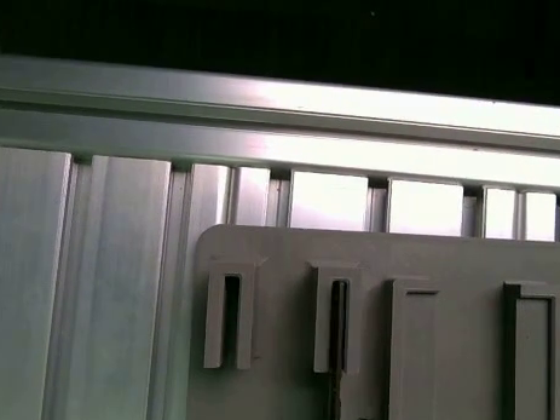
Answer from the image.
est. distance pixel (229,203) to the ram stick at pixel (338,329) (centimeters) = 6.7
distance pixel (42,298) to pixel (90,103) (centimeters) = 7.8
pixel (47,151) depth (from camera) (centimeters) = 19.2
